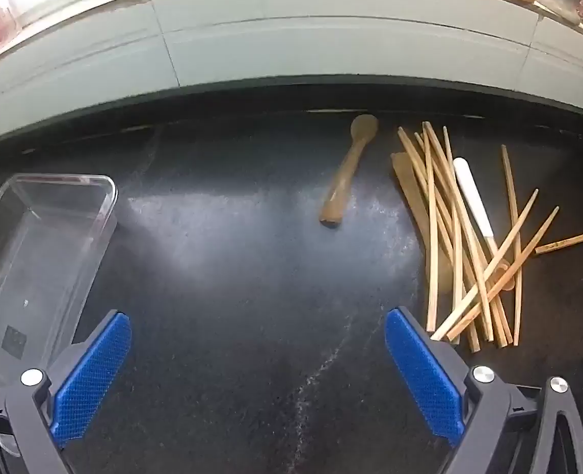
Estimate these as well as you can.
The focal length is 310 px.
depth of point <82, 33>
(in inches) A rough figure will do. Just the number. 10
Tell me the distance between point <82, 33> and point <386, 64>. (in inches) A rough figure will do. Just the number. 14
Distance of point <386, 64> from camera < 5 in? no
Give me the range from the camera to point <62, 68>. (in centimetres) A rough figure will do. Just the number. 27
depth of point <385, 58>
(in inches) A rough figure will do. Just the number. 12
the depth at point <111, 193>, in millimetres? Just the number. 253
